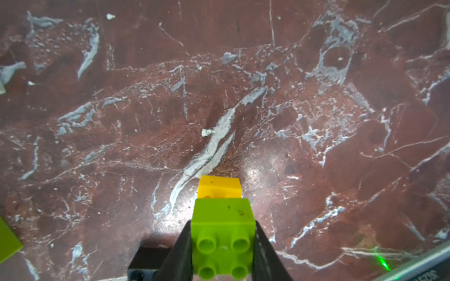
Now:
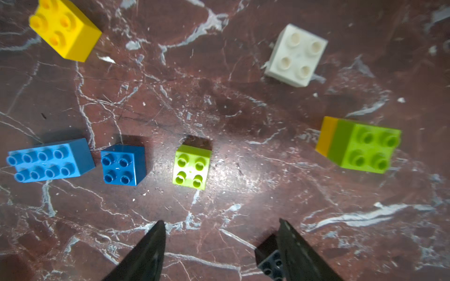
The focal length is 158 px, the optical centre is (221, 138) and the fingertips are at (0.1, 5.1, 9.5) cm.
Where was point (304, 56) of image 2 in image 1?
out of view
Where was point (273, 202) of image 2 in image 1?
[105, 216]
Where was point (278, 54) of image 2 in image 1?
out of view
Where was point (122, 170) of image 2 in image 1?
out of view
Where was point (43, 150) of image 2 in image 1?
out of view
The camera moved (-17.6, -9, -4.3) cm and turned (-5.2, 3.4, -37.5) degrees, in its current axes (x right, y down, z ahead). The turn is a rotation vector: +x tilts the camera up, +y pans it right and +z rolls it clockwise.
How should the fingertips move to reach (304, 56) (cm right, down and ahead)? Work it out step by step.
In image 1: out of view, so can't triangulate
Depth by eye: about 12.0 cm
Right of the camera: about 6.3 cm
Down from the camera: about -5.8 cm
Offset = (right, down, depth) - fingertips = (6.3, -5.8, 12.0) - (0.1, 5.1, 9.5) = (6.2, -10.9, 2.5) cm
Is that point where the fingertips would close? no
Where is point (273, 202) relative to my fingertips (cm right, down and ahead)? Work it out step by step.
In image 1: (105, 216)
Lens distortion: small
With the camera's turn undone = (105, 216) rotated by (5.2, -3.4, 37.5) degrees = (72, 112)
Shift in x = 72 - 273 = -201 px
Pixels from centre = 72 - 221 = -149 px
Depth = (focal length * move right - pixels from centre * move ahead) / shift = (158 * (-17.6) - (-149) * (-4.3)) / (-201) = (-2780.8 - 640.7) / (-201) = -3421.5 / (-201) = 17.0 cm
Right of the camera: about 5.6 cm
Down from the camera: about 6.5 cm
Offset = (right, down, depth) - fingertips = (5.6, 6.5, 17.0) - (0.1, 5.1, 9.5) = (5.5, 1.4, 7.5) cm
Is that point where the fingertips would close? no
